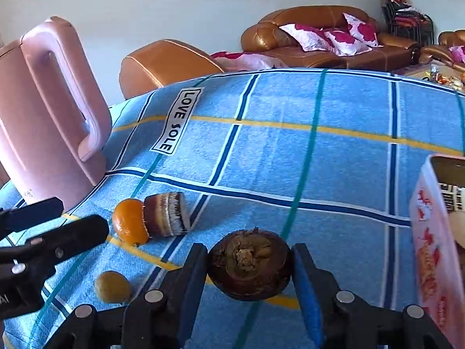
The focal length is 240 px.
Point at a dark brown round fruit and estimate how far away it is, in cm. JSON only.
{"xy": [249, 264], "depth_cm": 10.5}
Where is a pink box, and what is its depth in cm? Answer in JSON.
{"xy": [439, 262], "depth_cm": 9.6}
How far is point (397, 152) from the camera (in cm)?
18.9
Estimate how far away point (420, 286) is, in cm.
11.4
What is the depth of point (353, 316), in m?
0.063
